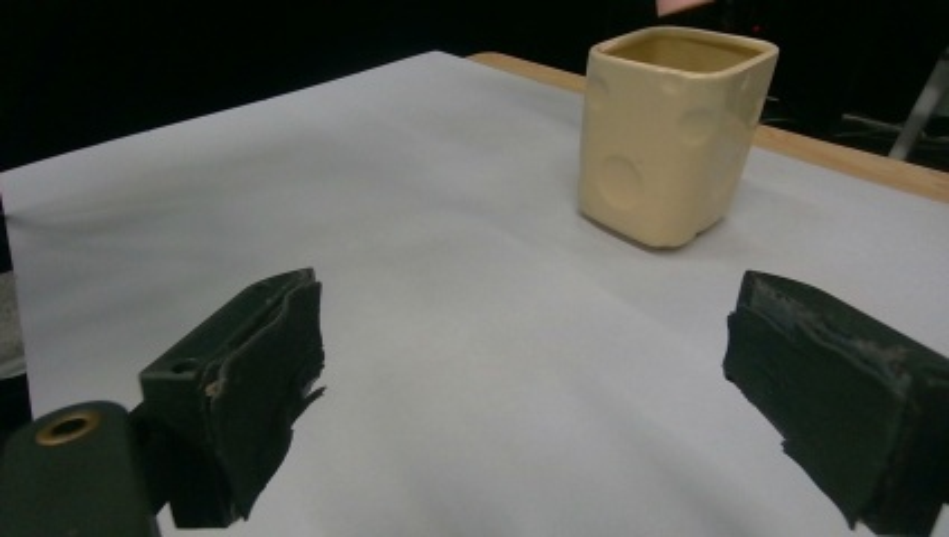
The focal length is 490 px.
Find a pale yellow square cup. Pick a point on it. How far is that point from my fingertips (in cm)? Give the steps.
Where the fingertips would meet: pixel (512, 296), depth ~ 11.2 cm
Pale yellow square cup: pixel (677, 79), depth ~ 23.5 cm
Forward = object depth - fingertip depth = 23.5 - 11.2 = 12.3 cm
Right of the fingertips ~ 9.0 cm
Down from the fingertips ~ -9.8 cm
Distance = sqrt(forward**2 + right**2 + down**2) = sqrt(12.3**2 + 9.0**2 + (-9.8)**2) = 18.1 cm
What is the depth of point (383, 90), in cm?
56.1
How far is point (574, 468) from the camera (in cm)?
19.6
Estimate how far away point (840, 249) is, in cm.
29.3
